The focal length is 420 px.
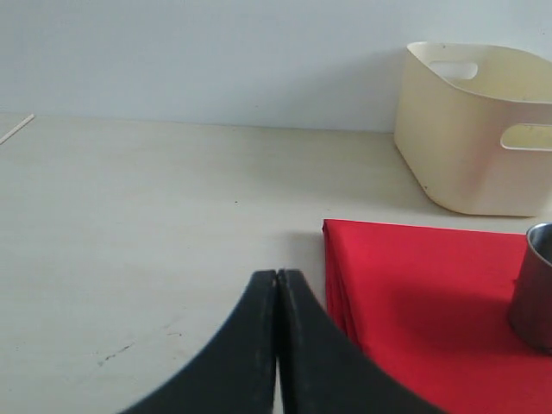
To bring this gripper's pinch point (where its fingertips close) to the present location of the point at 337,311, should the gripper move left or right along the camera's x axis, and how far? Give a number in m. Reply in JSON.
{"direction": "right", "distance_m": 0.049}

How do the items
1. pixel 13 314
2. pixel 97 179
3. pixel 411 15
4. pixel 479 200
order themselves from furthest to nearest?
pixel 411 15
pixel 97 179
pixel 479 200
pixel 13 314

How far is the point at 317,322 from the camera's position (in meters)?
0.087

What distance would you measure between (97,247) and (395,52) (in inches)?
18.89

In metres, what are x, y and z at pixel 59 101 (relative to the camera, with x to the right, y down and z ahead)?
(-0.328, -0.133, 0.657)

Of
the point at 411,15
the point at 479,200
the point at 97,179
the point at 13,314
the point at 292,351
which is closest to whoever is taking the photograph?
the point at 292,351

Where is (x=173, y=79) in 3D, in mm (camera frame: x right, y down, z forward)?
(-151, -163, 641)

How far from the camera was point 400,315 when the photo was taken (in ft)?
1.050

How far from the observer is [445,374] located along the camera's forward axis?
0.280 metres

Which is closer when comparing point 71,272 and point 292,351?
point 292,351

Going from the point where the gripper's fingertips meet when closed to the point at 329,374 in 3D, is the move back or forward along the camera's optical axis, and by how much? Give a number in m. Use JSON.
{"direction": "back", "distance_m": 0.051}

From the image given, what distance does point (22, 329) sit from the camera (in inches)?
12.86

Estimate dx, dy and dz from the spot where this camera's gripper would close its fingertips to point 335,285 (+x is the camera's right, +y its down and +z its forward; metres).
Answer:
(0.050, 0.052, 0.243)

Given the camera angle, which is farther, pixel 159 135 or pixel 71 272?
pixel 159 135

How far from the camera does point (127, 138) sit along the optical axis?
2.030 feet

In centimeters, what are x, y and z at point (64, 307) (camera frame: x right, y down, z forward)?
(-17.0, 9.7, 34.8)

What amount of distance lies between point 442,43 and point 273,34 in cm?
23.9

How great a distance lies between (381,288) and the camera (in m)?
0.342

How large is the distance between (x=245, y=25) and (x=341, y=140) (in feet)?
0.717

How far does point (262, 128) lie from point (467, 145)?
0.323 meters

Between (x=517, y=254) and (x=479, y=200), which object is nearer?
(x=517, y=254)

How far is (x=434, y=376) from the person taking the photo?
10.95 inches

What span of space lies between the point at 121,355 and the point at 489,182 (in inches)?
15.38

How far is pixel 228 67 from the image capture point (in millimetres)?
632

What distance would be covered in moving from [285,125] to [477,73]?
0.968 feet

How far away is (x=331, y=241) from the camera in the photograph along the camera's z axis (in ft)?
1.301

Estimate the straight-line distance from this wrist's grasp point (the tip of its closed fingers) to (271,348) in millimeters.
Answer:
39
